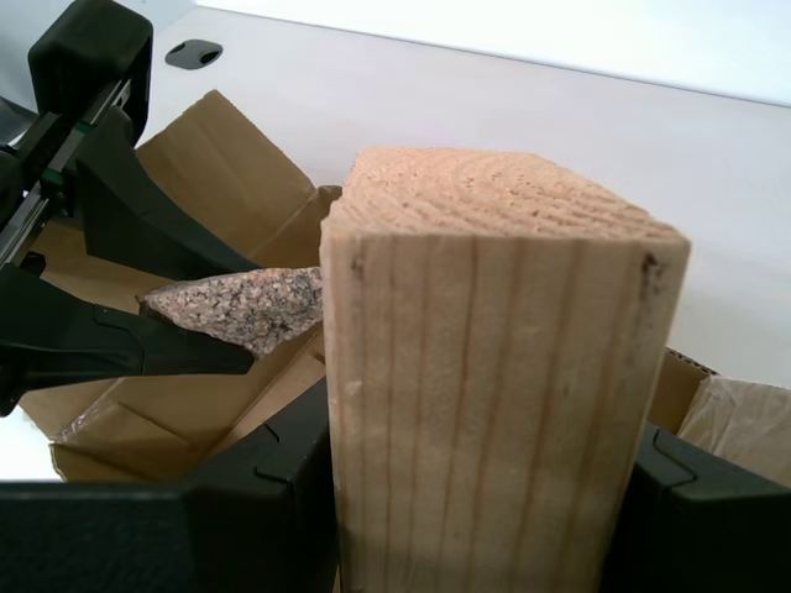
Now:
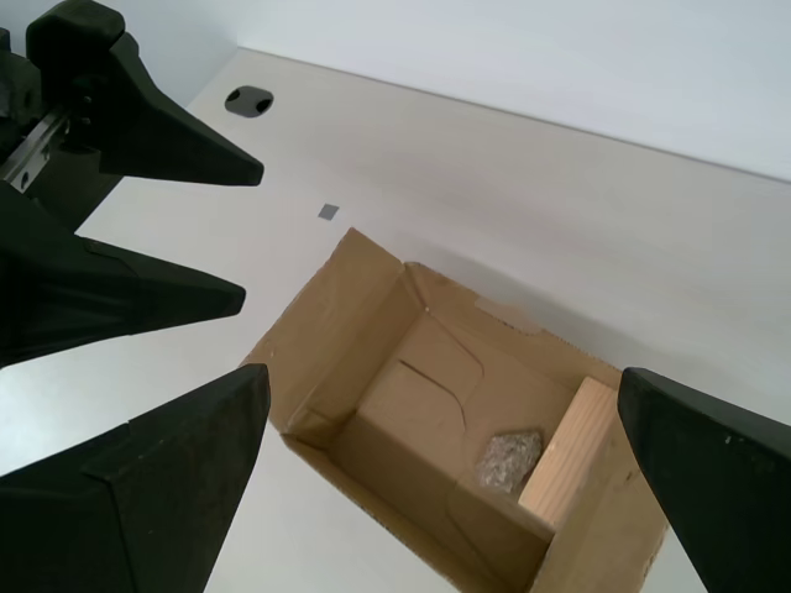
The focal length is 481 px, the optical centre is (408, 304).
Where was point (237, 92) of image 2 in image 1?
[183, 45]
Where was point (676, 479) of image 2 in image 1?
on the gripper
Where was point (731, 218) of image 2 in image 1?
out of view
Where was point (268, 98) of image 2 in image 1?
[216, 50]
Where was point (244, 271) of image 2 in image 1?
hidden
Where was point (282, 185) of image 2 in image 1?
hidden
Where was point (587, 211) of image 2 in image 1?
[603, 167]
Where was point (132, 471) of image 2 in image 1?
on the gripper
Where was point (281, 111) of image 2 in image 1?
[226, 63]
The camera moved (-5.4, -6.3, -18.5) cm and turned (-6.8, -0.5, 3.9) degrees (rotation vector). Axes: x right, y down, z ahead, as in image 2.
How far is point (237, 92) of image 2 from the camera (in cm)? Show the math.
Same point in image 1: (183, 45)
Lens distortion: small
Corrected for the turn = (183, 45) rotated by (6.8, 0.5, -3.9) degrees = (151, -15)
Parallax in y = -15 - 92 = -107 px
Pixels from centre = -15 - 304 = -319 px
Depth = (focal length * move down - pixels from centre * move ahead) / parallax = (481 * (-6.3) - (-319) * (-18.5)) / (-107) = (-3030.3 - 5901.5) / (-107) = -8931.8 / (-107) = 83.5 cm
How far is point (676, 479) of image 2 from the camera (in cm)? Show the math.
Same point in image 1: it moves with the camera, so can't triangulate
Depth by eye ~ 8.8 cm
